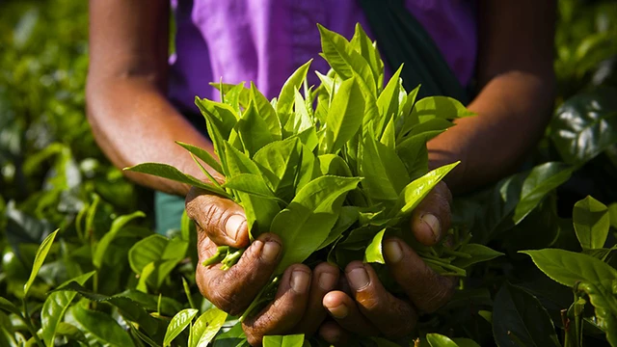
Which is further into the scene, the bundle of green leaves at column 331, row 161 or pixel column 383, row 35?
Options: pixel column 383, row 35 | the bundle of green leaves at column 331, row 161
pixel column 383, row 35
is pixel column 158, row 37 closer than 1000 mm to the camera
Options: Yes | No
Yes
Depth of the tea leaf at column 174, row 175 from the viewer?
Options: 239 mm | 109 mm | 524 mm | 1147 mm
524 mm
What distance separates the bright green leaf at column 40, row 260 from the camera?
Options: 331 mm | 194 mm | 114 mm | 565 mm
565 mm
